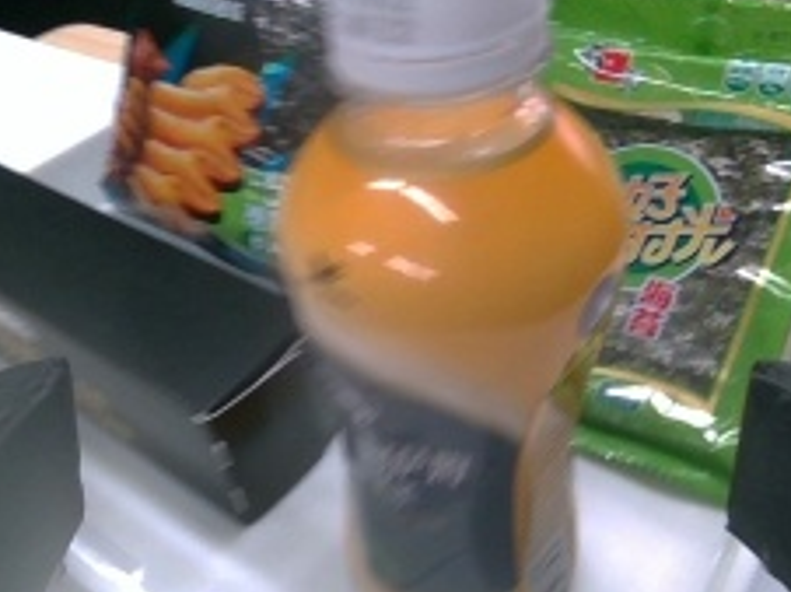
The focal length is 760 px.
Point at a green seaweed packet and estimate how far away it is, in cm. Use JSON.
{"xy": [715, 201], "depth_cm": 23.5}
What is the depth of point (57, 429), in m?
0.090
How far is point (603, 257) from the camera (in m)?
0.124
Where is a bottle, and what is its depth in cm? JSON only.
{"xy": [446, 299], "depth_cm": 11.7}
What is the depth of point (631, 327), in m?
0.233
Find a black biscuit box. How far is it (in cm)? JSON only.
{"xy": [103, 320], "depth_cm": 22.3}
